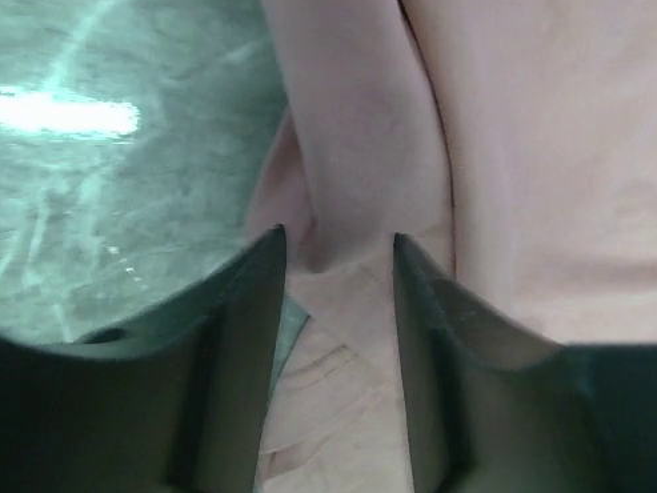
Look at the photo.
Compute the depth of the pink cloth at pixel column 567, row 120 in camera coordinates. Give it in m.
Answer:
0.191 meters
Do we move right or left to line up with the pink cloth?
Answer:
Right
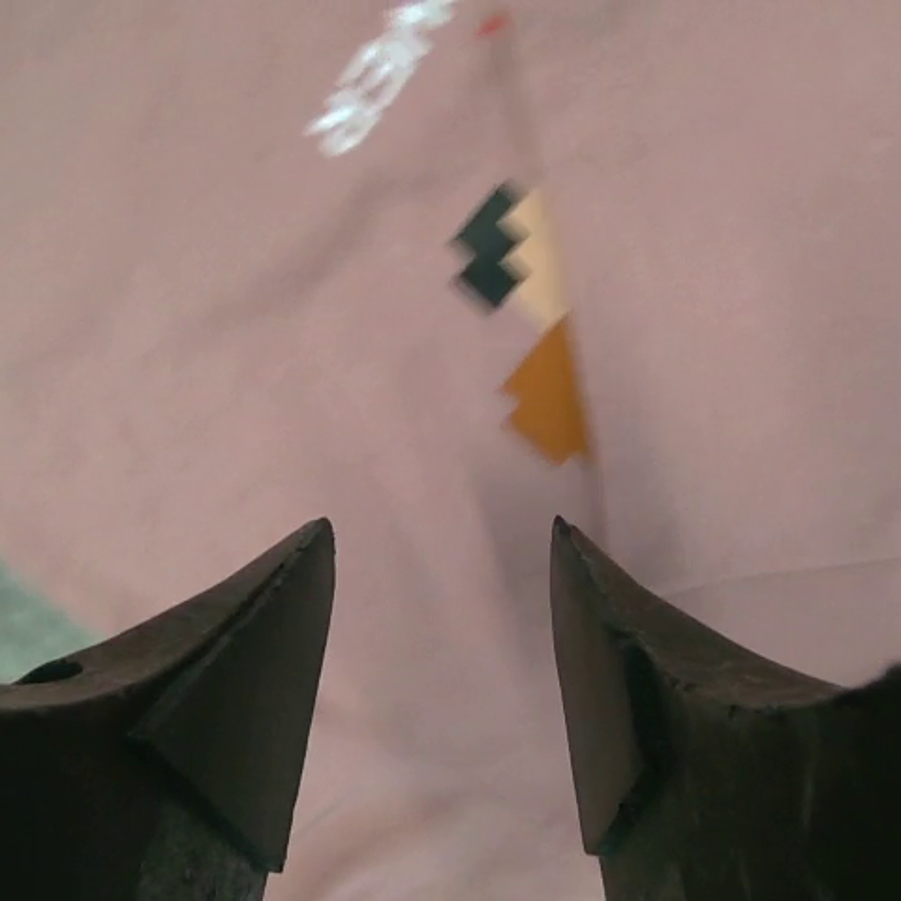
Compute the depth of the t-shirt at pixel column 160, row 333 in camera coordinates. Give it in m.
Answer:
0.209 meters
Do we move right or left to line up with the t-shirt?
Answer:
Left
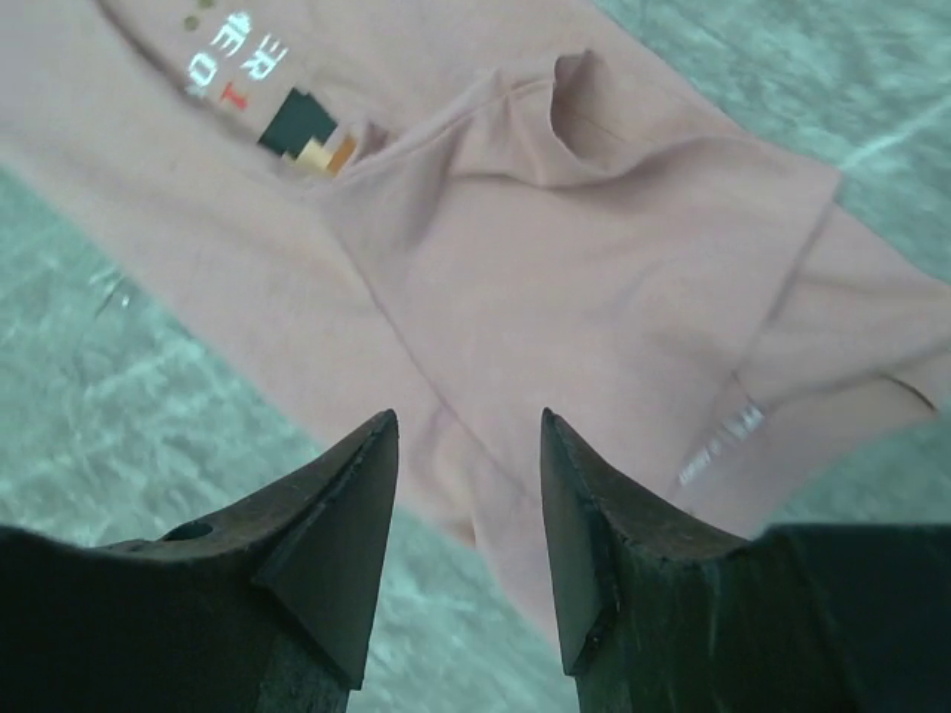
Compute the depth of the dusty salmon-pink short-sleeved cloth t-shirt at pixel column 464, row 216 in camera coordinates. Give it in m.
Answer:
0.276 meters
